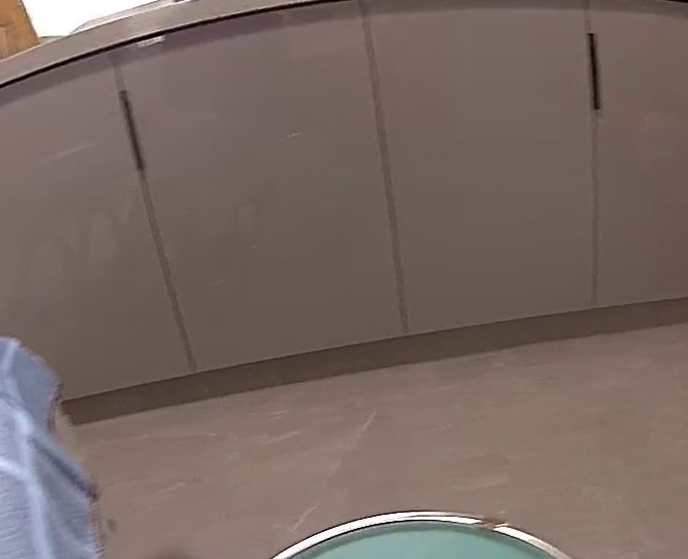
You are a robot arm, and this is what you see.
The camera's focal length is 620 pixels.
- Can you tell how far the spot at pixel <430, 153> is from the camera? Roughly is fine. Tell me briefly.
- Roughly 109 cm from the viewpoint.
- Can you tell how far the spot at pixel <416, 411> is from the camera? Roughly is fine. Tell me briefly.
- Roughly 111 cm from the viewpoint.
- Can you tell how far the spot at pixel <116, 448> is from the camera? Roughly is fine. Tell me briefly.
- Roughly 115 cm from the viewpoint.
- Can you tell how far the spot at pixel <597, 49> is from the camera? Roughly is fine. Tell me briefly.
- Roughly 104 cm from the viewpoint.
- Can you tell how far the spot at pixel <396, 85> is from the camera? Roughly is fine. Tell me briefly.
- Roughly 105 cm from the viewpoint.
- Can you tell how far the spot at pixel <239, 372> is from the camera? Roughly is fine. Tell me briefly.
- Roughly 122 cm from the viewpoint.
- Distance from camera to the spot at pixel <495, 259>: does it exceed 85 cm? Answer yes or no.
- Yes
